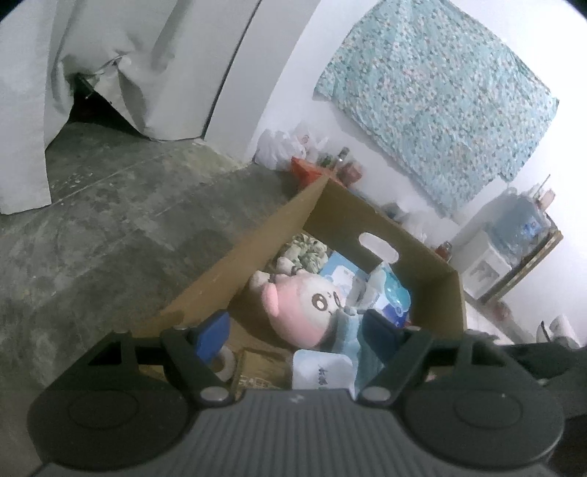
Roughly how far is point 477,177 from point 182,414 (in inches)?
73.45

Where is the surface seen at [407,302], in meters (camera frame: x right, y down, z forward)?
(0.174, 0.081, 0.397)

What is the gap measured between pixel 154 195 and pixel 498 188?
1.909 meters

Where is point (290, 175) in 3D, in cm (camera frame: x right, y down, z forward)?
(-3.0, -41.4, 148.8)

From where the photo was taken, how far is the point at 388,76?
132.3 cm

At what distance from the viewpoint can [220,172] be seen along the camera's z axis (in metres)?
1.232

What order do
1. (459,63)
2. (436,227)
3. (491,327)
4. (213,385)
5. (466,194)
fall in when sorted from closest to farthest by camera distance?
(213,385)
(491,327)
(459,63)
(466,194)
(436,227)

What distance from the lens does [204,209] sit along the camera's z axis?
1017mm

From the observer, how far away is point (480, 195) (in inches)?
57.76

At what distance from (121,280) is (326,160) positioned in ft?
4.266

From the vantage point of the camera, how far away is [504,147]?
124.3cm

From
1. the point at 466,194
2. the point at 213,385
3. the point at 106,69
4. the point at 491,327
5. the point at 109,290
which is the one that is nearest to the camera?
the point at 213,385

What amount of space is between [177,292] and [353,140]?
1.412 metres

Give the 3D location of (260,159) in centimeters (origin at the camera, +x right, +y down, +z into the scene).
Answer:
(-19.2, -49.2, 142.5)

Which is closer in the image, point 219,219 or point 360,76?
point 219,219

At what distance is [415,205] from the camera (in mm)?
1698

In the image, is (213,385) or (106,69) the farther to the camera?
(106,69)

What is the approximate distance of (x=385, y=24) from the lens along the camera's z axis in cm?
114.4

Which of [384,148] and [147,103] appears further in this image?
[384,148]

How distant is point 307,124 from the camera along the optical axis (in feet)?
5.450

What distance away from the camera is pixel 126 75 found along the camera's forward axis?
82.4 cm

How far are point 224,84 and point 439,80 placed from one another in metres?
1.214

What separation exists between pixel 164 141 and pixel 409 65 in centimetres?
144.0
